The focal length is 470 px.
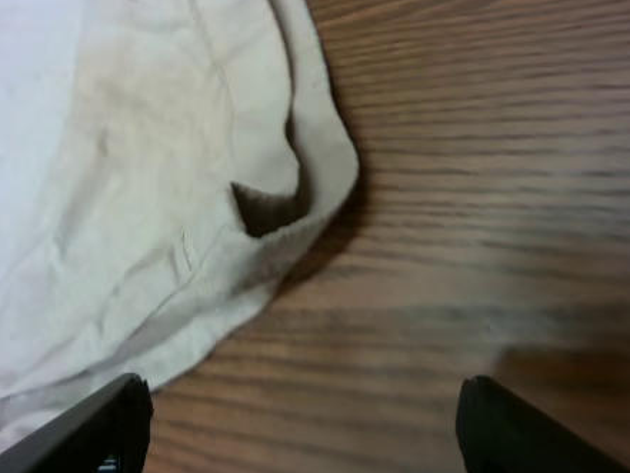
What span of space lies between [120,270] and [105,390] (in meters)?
0.124

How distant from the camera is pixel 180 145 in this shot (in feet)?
0.613

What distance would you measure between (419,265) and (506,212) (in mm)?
28

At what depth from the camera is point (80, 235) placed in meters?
0.210

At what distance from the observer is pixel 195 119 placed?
0.606 ft

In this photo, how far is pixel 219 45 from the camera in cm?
18.2

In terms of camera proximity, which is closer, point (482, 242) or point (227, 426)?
point (482, 242)

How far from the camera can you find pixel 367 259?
0.146m

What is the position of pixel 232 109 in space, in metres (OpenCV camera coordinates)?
(-0.032, -0.049, 0.176)

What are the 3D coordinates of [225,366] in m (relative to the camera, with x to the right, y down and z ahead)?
(-0.033, 0.047, 0.167)

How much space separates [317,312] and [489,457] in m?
0.078

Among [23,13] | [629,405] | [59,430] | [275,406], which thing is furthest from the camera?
[23,13]

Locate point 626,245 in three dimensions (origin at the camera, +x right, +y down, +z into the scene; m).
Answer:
(0.077, 0.002, 0.116)

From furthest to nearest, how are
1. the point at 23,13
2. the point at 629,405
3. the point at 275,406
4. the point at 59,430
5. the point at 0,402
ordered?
the point at 23,13 > the point at 0,402 > the point at 275,406 > the point at 629,405 > the point at 59,430

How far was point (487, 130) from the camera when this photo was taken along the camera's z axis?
0.133 metres

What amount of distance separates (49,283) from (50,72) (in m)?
0.109

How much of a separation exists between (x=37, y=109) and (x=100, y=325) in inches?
4.80

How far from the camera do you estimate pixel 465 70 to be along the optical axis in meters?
0.138

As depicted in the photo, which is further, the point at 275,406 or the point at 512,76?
the point at 275,406

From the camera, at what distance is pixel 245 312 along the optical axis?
16.5 cm

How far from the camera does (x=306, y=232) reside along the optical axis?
0.486ft

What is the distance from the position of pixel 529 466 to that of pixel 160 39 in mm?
202
